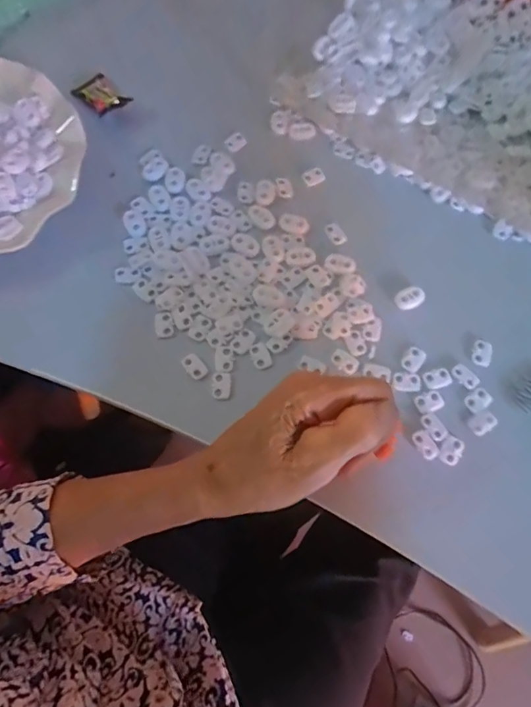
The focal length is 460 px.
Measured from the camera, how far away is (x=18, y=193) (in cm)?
31.9

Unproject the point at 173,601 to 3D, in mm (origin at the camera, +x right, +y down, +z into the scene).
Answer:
(-76, 205, 382)

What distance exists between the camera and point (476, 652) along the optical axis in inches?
33.99

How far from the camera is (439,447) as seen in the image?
29.7 cm

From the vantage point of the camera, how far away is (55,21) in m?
0.444

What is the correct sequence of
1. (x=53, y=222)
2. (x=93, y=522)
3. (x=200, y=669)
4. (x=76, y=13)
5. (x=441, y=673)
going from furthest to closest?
(x=441, y=673)
(x=76, y=13)
(x=200, y=669)
(x=53, y=222)
(x=93, y=522)

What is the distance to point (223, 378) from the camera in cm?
30.9

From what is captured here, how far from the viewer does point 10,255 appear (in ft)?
1.025

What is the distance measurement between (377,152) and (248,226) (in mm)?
126

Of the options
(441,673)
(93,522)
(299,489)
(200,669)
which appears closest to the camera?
(299,489)

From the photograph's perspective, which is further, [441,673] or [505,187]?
[441,673]

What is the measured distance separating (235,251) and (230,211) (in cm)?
3.5

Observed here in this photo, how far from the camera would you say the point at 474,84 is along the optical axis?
1.257 feet

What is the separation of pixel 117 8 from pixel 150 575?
1.700 ft

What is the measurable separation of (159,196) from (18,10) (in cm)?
24.3

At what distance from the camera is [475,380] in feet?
1.027

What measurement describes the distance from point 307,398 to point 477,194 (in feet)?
0.792

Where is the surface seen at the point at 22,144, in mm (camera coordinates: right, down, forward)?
(-177, -152, 336)

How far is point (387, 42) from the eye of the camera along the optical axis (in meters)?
0.379

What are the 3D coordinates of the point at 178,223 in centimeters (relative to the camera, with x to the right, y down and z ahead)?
(-6.5, -9.7, 34.4)

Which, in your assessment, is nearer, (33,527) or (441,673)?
(33,527)

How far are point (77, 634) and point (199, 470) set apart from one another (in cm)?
18.1
